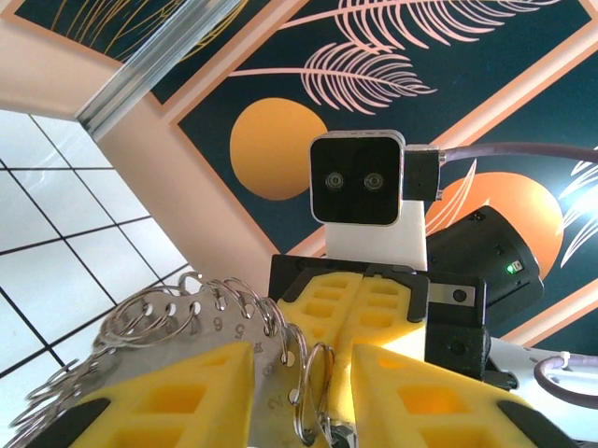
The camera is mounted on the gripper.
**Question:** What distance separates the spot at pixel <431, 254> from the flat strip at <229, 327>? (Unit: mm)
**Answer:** Approx. 169 millimeters.

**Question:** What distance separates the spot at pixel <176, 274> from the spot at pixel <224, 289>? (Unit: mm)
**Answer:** Approx. 474 millimeters.

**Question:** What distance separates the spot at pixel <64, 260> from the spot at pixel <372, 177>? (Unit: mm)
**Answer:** Approx. 379 millimeters.

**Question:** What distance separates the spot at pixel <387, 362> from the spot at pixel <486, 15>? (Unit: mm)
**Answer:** Approx. 668 millimeters.

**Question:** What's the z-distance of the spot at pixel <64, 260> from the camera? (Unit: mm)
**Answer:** Approx. 404 millimeters.

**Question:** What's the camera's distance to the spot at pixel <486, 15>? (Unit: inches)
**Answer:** Approx. 22.5 inches.

